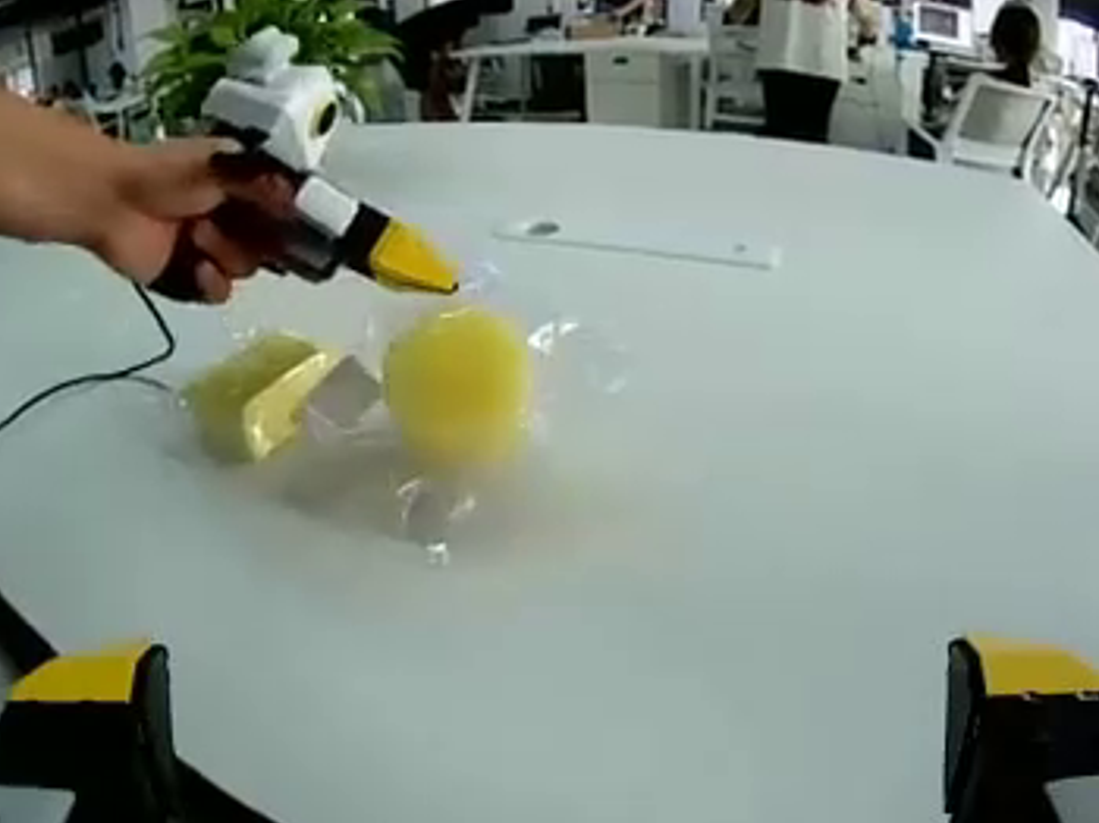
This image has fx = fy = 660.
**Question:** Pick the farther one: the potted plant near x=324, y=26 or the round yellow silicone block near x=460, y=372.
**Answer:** potted plant

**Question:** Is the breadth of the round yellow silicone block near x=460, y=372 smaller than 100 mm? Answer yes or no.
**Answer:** Yes

